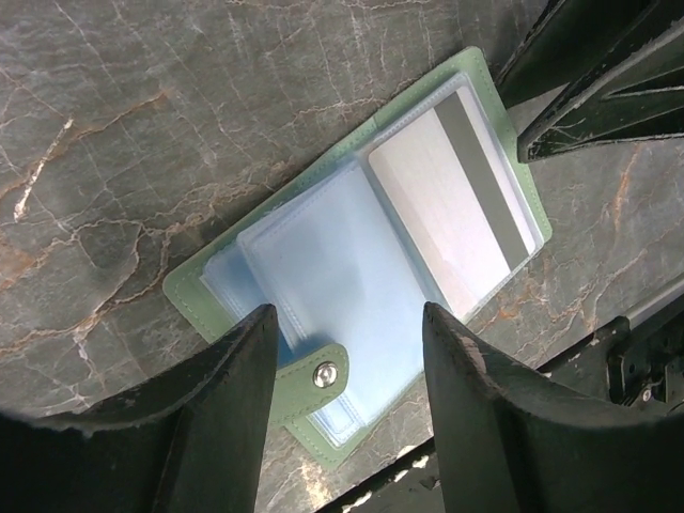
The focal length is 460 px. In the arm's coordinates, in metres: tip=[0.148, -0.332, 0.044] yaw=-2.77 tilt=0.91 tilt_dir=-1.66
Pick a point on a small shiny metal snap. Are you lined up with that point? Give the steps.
Small shiny metal snap: at (326, 371)
Where the gripper would land, going straight down: (310, 301)
Offset right in the image ~ 0.003 m
Offset up in the image ~ -0.026 m
Image right, in the arm's axes = (cos(yaw), sin(yaw)) = (cos(-2.77), sin(-2.77)) = (-0.932, -0.363)
Image up, in the arm's axes = (-sin(yaw), cos(yaw)) = (0.363, -0.932)
Move = offset right * image right + offset up * image up = 0.003 * (-0.932, -0.363) + (-0.026) * (0.363, -0.932) = (-0.012, 0.023) m
New position = tip + move = (0.148, -0.332) + (-0.012, 0.023) = (0.136, -0.309) m
Length of the move = sqrt((-0.012)**2 + 0.023**2) = 0.026 m
Lined up (within 0.02 m)? 0.026 >= 0.02, so no
